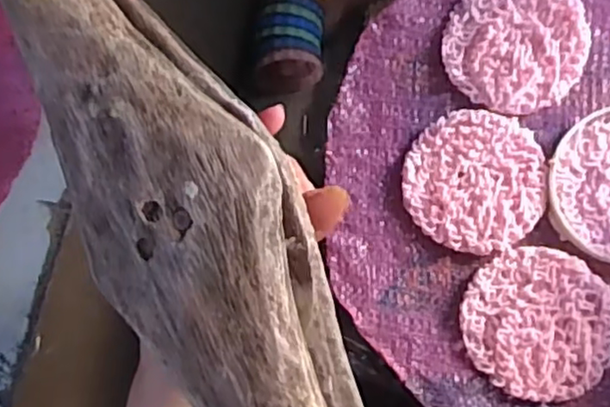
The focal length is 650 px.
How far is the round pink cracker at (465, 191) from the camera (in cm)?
37.1
